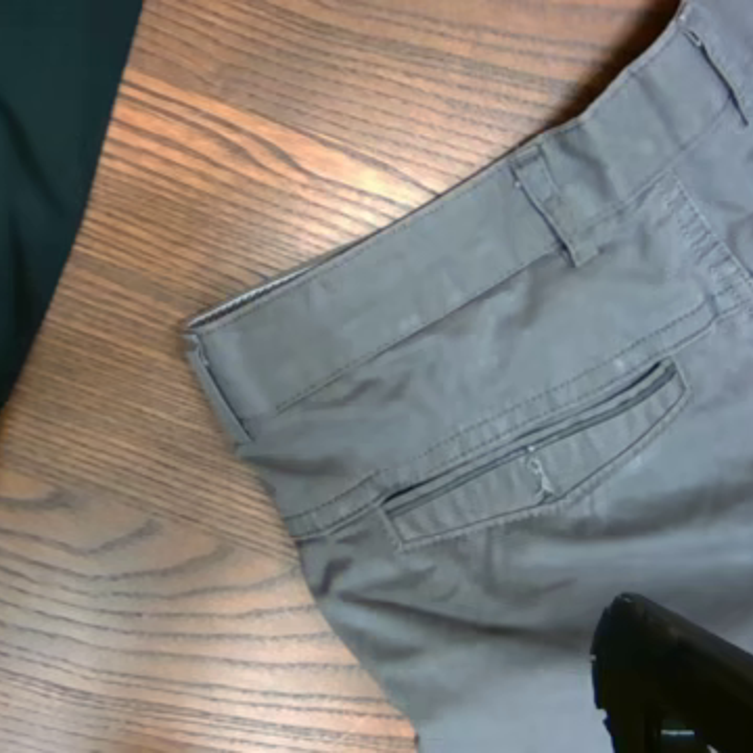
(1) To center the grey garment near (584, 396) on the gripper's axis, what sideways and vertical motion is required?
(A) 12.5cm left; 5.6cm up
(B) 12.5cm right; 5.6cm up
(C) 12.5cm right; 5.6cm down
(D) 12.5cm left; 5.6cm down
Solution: (C)
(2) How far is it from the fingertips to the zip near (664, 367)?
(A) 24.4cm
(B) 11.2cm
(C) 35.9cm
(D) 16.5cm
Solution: (A)
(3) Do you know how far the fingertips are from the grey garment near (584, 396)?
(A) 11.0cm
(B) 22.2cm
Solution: (B)
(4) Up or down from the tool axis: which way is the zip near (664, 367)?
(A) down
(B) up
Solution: (A)
